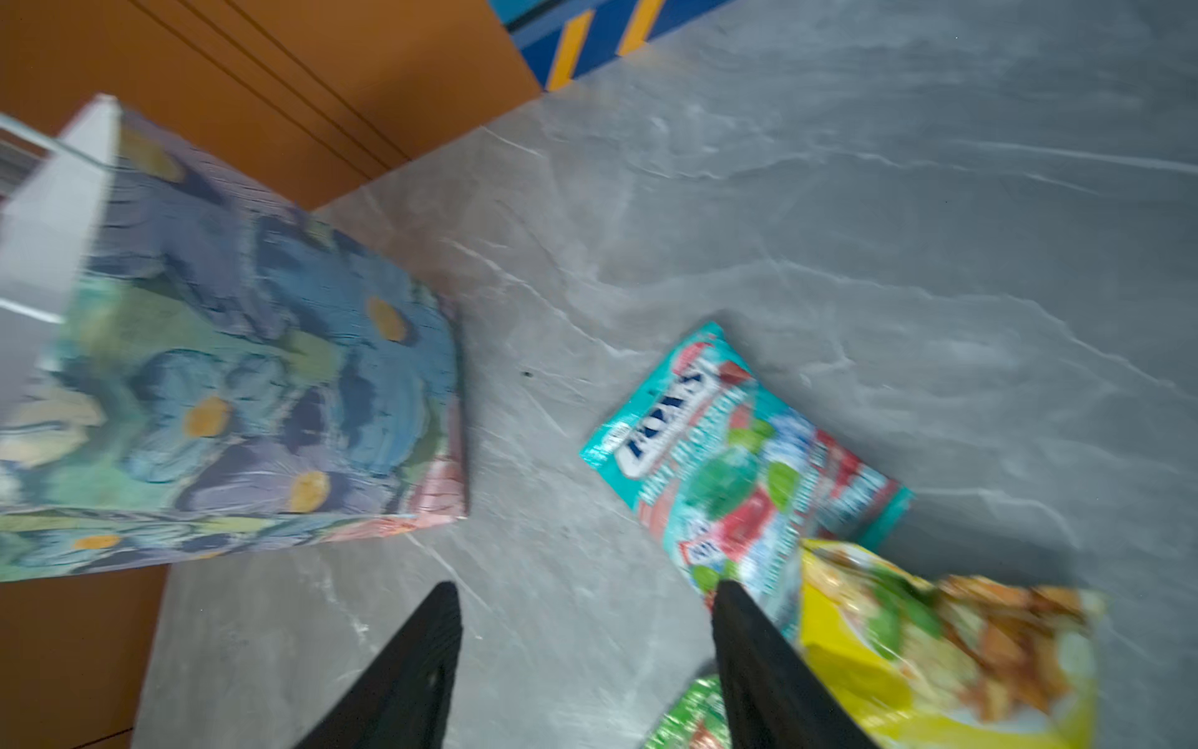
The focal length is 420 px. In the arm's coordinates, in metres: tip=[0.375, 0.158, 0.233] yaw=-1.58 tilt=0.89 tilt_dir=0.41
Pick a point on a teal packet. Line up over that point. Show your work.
Teal packet: at (738, 482)
Going straight down, the gripper lands at: (725, 552)
Gap right in the picture ≈ 0.012 m
Gap up in the picture ≈ 0.037 m
Picture right, in the arm's axes = (cos(yaw), sin(yaw)) = (cos(-1.58), sin(-1.58)) = (-0.009, -1.000)
Picture up, in the arm's axes = (-sin(yaw), cos(yaw)) = (1.000, -0.009)
Move = gap right × picture right + gap up × picture up = 0.012 × (-0.009, -1.000) + 0.037 × (1.000, -0.009) = (0.037, -0.012) m
Target = tip + move = (0.375, 0.158) + (0.037, -0.012) = (0.412, 0.146) m
Distance to move = √(0.037² + (-0.012)²) = 0.039 m
Lined up before moving (within 0.02 m)? 0.039 ≥ 0.02, so no
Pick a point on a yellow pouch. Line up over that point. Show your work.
Yellow pouch: at (958, 661)
Going straight down, the gripper lands at: (725, 552)
Gap right in the picture ≈ 0.096 m
Gap up in the picture ≈ -0.035 m
Picture right, in the arm's axes = (cos(yaw), sin(yaw)) = (cos(-1.58), sin(-1.58)) = (-0.009, -1.000)
Picture up, in the arm's axes = (-sin(yaw), cos(yaw)) = (1.000, -0.009)
Move = gap right × picture right + gap up × picture up = 0.096 × (-0.009, -1.000) + (-0.035) × (1.000, -0.009) = (-0.036, -0.096) m
Target = tip + move = (0.375, 0.158) + (-0.036, -0.096) = (0.339, 0.062) m
Distance to move = √((-0.036)² + (-0.096)²) = 0.103 m
Lined up before moving (within 0.02 m)? 0.103 ≥ 0.02, so no
